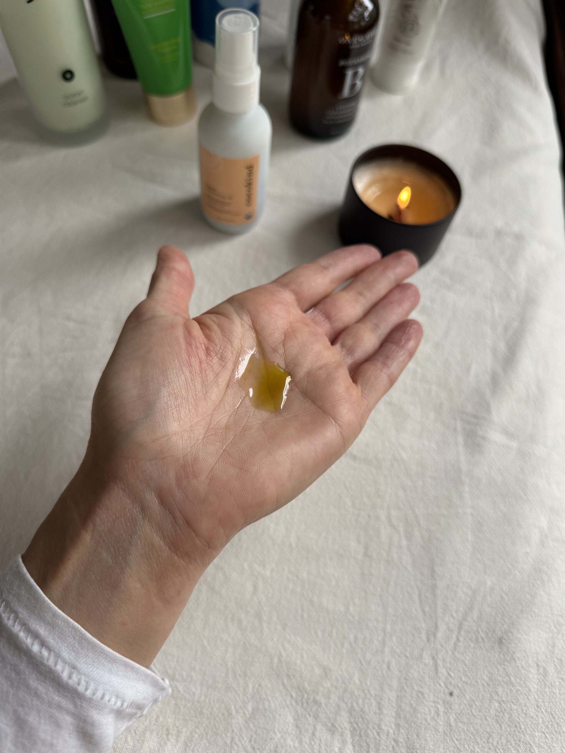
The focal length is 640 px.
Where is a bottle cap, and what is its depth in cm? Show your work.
Position in the image: (237, 61)
Endpoints: (236, 112), (237, 8)
Size in pixels = sqrt((237 - 236)**2 + (112 - 8)**2) = 104 px
True size ~ 5.3 cm
Depth = focal length * true size / size in pixels = 640 * 5.3 / 104 = 32.6 cm
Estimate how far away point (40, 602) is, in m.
0.266
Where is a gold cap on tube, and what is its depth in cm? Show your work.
Position in the image: (172, 108)
Endpoints: (148, 110), (195, 105)
Size in pixels = sqrt((195 - 148)**2 + (110 - 105)**2) = 47 px
True size ~ 3.2 cm
Depth = focal length * true size / size in pixels = 640 * 3.2 / 47 = 43.6 cm
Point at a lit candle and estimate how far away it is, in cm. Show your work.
Position in the image: (399, 201)
Endpoints: (340, 213), (459, 187)
Size in pixels = sqrt((459 - 340)**2 + (213 - 187)**2) = 122 px
True size ~ 7.7 cm
Depth = focal length * true size / size in pixels = 640 * 7.7 / 122 = 40.4 cm
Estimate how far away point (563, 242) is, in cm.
43.5
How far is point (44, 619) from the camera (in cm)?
26.4
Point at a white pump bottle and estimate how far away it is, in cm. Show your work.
Position in the image: (234, 129)
Endpoints: (233, 233), (237, 8)
Size in pixels = sqrt((237 - 233)**2 + (233 - 8)**2) = 225 px
True size ~ 12.4 cm
Depth = focal length * true size / size in pixels = 640 * 12.4 / 225 = 35.3 cm
